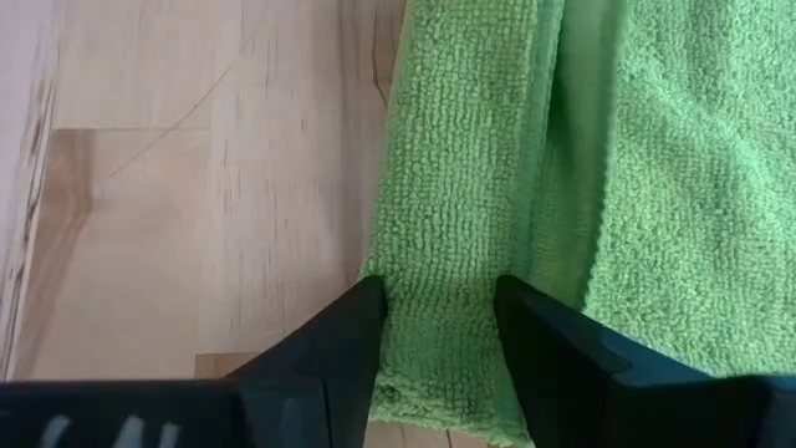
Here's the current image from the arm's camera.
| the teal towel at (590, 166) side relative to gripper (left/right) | right |
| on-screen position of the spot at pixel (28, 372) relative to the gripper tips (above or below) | below |
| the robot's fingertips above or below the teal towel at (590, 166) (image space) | below |
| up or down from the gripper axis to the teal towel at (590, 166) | up |
